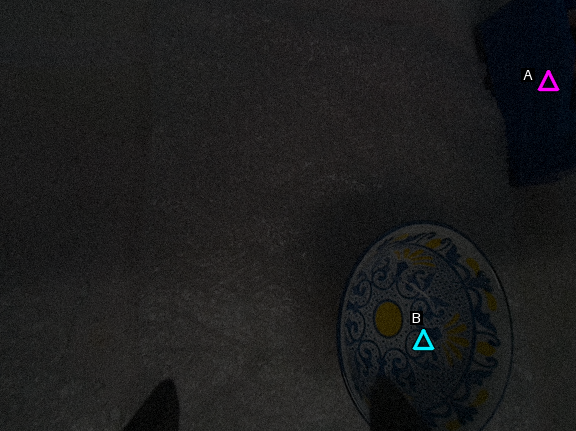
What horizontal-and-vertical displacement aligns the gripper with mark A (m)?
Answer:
right 0.222 m, up 0.039 m
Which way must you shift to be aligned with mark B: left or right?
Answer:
right
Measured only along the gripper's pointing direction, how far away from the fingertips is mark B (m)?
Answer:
0.104 m
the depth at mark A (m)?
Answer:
0.273 m
